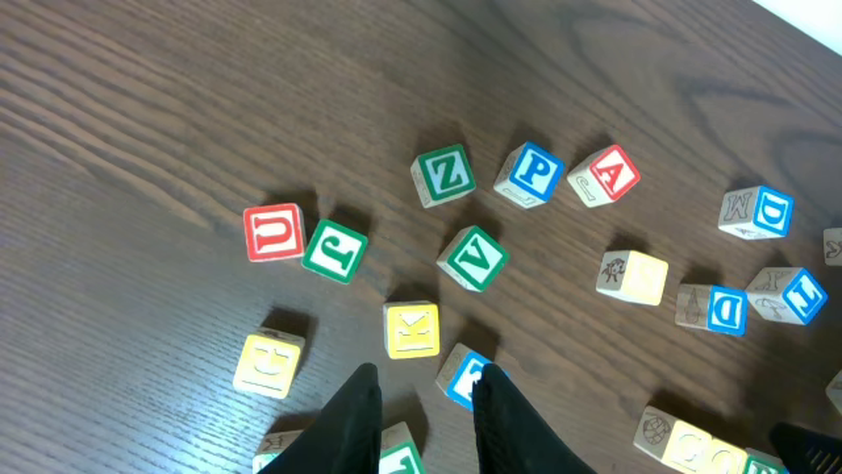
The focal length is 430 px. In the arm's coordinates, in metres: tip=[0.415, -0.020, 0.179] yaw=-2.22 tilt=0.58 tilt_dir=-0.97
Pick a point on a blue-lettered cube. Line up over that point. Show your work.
Blue-lettered cube: pixel (533, 169)
Going straight down, the gripper lands at: (363, 315)
Gap right in the picture ≈ 0.102 m
Gap up in the picture ≈ 0.094 m
Picture right, in the arm's axes = (cos(yaw), sin(yaw)) = (cos(-2.22), sin(-2.22)) = (-0.605, -0.797)
Picture up, in the arm's axes = (-sin(yaw), cos(yaw)) = (0.797, -0.605)
Move = gap right * picture right + gap up * picture up = 0.102 * (-0.605, -0.797) + 0.094 * (0.797, -0.605) = (0.013, -0.138) m
Goal = tip + move = (0.415, -0.020) + (0.013, -0.138) = (0.428, -0.158) m
Distance to move = sqrt(0.013^2 + (-0.138)^2) = 0.139 m
Lined up before the move (within 0.02 m)? 0.139 >= 0.02, so no
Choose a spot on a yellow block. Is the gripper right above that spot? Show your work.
Yellow block: pixel (411, 317)
Going straight down, the gripper lands at: (363, 315)
Gap right in the picture ≈ 0.025 m
Gap up in the picture ≈ 0.002 m
Picture right, in the arm's axes = (cos(yaw), sin(yaw)) = (cos(-2.22), sin(-2.22)) = (-0.605, -0.797)
Picture up, in the arm's axes = (-sin(yaw), cos(yaw)) = (0.797, -0.605)
Move = gap right * picture right + gap up * picture up = 0.025 * (-0.605, -0.797) + 0.002 * (0.797, -0.605) = (-0.014, -0.021) m
Goal = tip + move = (0.415, -0.020) + (-0.014, -0.021) = (0.401, -0.041) m
Distance to move = sqrt((-0.014)^2 + (-0.021)^2) = 0.025 m
Lined up (within 0.02 m)? 0.025 >= 0.02, so no
